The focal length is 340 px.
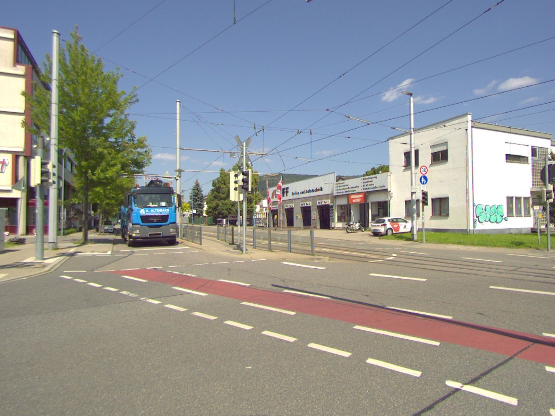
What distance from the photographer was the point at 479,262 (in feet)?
36.8

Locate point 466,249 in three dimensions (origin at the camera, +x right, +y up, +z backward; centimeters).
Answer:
(895, -188, -1665)

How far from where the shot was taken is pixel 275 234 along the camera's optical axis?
47.9ft

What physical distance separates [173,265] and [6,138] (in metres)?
31.4

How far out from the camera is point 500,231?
24.2 meters

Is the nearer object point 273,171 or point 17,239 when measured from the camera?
point 17,239

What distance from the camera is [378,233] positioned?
27868 mm

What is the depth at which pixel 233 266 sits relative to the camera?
9.48 m

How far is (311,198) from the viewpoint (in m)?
46.1

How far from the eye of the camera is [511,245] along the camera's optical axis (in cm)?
1810

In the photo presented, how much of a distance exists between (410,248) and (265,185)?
1298 inches

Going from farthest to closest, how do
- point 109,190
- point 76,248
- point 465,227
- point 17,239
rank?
point 109,190 → point 465,227 → point 17,239 → point 76,248

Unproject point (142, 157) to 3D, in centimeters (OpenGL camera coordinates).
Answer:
(-788, 282, -1960)

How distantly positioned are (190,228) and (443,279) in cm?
1422

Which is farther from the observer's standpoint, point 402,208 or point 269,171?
point 402,208

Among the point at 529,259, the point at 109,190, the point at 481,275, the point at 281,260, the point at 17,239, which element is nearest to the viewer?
the point at 481,275

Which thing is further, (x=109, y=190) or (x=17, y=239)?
(x=109, y=190)

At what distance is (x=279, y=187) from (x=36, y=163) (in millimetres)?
34519

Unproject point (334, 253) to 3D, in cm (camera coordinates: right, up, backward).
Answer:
(230, -176, -1389)

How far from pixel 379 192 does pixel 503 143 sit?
10.7 m

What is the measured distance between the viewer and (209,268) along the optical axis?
30.3 feet

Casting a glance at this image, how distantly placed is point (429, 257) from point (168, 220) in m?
12.4

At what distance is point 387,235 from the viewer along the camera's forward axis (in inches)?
1000
